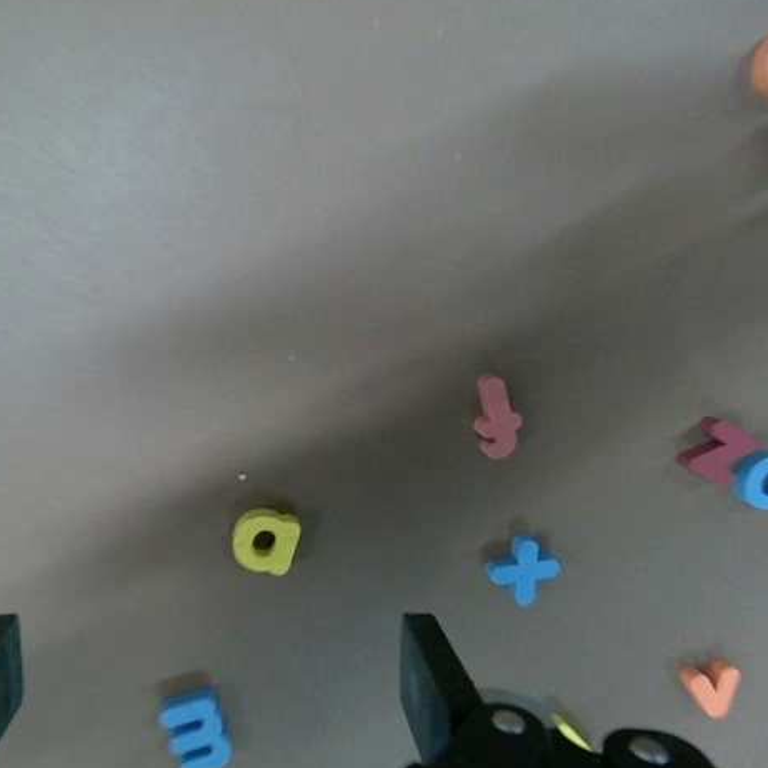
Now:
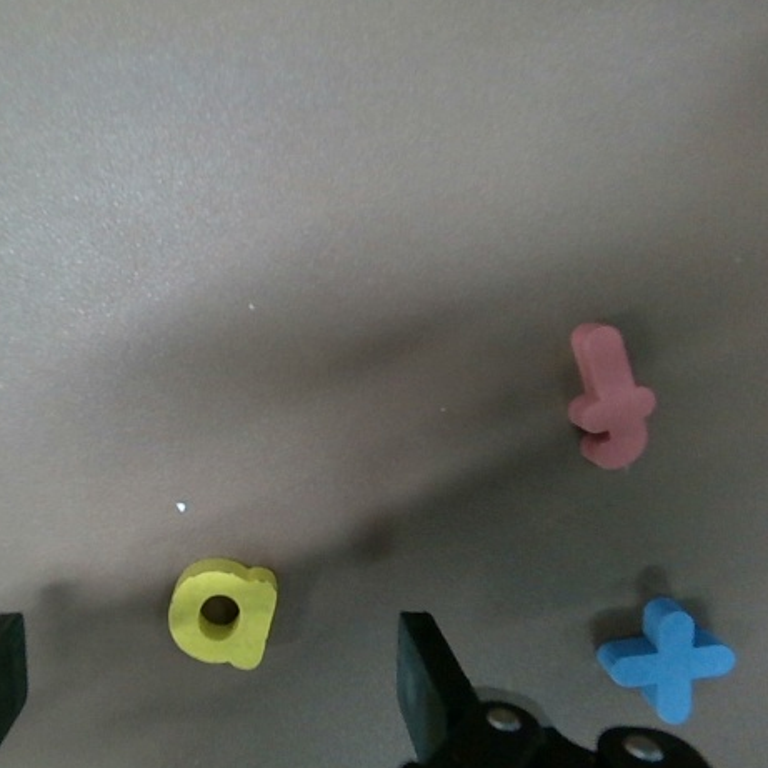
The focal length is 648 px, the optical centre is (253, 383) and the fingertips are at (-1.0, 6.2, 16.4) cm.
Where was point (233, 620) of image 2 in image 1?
[272, 545]
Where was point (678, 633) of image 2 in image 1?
[529, 553]
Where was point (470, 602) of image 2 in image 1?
[413, 536]
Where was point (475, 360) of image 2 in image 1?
[421, 392]
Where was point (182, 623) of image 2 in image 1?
[241, 548]
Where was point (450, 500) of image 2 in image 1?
[404, 475]
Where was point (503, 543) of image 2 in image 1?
[433, 501]
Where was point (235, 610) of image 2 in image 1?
[273, 539]
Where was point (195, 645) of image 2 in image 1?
[248, 561]
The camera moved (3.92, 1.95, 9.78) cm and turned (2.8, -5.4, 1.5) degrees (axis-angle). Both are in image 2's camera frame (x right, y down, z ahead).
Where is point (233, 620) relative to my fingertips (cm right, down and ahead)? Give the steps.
In image 1: (272, 545)
Lens distortion: small
Without the rotation = (272, 545) rotated by (-2.8, 5.4, -1.5) degrees = (339, 579)
Parallax in x = 339 - 233 = 106 px
Pixels from centre = 339 - 253 = 86 px
Depth = (focal length · move right - pixels from centre · move ahead) / parallax = (648 · 3.92 - 86 · 9.78) / 106 = (2540.16 - 841.08) / 106 = 1699.08 / 106 = 16.0 cm
Right of the camera = (x - centre x) · depth / focal length = (233 - 253) · 16.0 / 648 = -0.5 cm
Down from the camera = (y - centre y) · depth / focal length = (620 - 383) · 16.0 / 648 = 5.9 cm
Offset = (right, down, depth) - fingertips = (-0.5, 5.9, 16.0) - (-1.0, 6.2, 16.4) = (0.5, -0.3, -0.4) cm
Between the fingers? yes
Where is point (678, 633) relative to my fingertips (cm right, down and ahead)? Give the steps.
In image 1: (529, 553)
Lens distortion: small
Without the rotation = (529, 553) rotated by (-2.8, 5.4, -1.5) degrees = (614, 588)
Parallax in x = 614 - 678 = -64 px
Pixels from centre = 614 - 253 = 361 px
Depth = (focal length · move right - pixels from centre · move ahead) / parallax = (648 · 3.92 - 361 · 9.78) / (-64) = (2540.16 - 3530.58) / (-64) = -990.42 / (-64) = 15.5 cm
Right of the camera ≈ 10.3 cm
Down from the camera ≈ 6.1 cm
Offset = (right, down, depth) - fingertips = (10.3, 6.1, 15.5) - (-1.0, 6.2, 16.4) = (11.3, -0.1, -0.9) cm
Between the fingers? no
